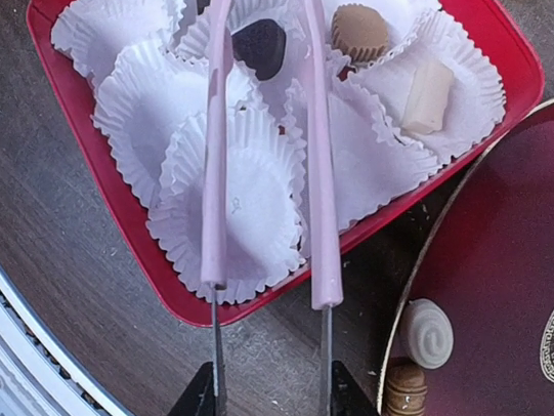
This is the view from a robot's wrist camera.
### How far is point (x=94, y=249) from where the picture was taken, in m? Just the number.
0.177

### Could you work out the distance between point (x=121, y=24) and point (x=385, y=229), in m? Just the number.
0.179

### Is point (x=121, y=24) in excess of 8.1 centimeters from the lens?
yep

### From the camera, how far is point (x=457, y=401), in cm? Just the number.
16.5

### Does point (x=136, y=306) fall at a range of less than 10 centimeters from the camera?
nope

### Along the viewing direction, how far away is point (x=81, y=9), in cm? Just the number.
14.6

